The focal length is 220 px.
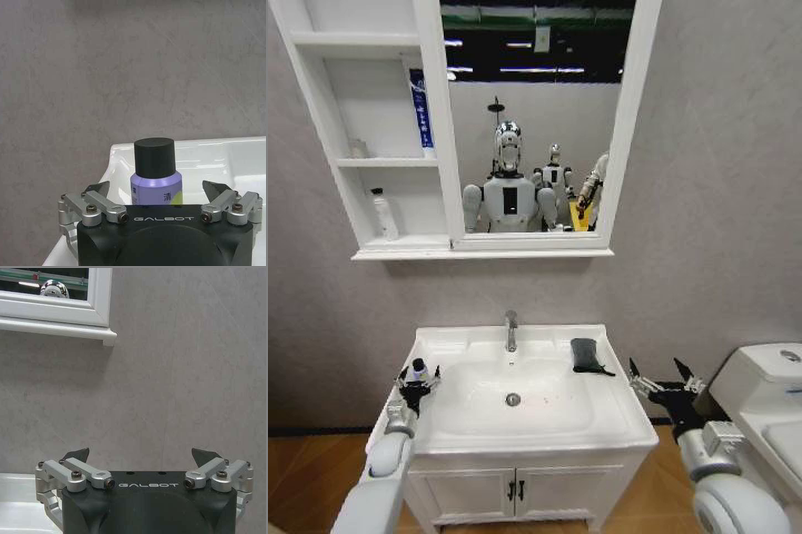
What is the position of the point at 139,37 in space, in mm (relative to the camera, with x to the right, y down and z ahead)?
(12, -175, 399)

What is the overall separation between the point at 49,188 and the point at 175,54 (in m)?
0.377

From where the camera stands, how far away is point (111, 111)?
1.412 feet

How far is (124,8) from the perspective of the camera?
0.394m

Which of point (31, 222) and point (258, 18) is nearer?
point (258, 18)

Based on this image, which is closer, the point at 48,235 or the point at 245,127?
the point at 245,127

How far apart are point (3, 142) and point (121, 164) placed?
264 mm

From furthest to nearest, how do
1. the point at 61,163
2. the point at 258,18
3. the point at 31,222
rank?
the point at 31,222 > the point at 61,163 > the point at 258,18

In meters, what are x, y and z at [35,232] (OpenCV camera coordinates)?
(-0.220, 0.226, 0.502)

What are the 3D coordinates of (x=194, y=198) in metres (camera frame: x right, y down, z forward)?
(0.099, 0.106, 0.347)

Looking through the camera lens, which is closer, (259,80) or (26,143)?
(259,80)

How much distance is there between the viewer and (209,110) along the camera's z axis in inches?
16.03

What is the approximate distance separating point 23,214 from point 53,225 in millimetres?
72

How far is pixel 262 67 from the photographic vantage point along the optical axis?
38.2cm

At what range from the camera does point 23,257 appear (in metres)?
0.519

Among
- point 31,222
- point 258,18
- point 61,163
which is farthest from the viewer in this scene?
point 31,222

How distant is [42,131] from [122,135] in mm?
163

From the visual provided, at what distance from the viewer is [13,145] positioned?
1.535ft

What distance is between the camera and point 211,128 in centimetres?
41.3

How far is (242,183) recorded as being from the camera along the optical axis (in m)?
0.370

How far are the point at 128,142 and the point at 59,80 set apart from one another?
0.180 metres

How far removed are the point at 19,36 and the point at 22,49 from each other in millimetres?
24

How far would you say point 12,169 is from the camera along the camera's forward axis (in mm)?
478
